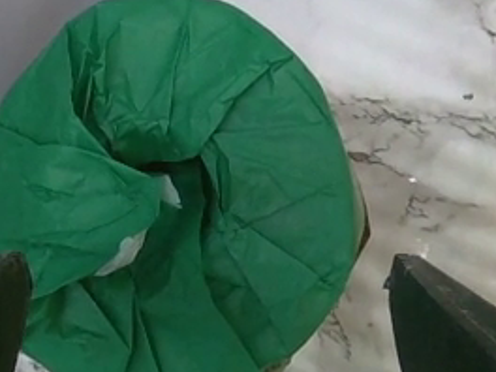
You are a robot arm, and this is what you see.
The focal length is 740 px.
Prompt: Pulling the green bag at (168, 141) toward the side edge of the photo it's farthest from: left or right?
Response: right

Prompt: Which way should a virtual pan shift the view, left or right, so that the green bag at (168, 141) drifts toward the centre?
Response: left

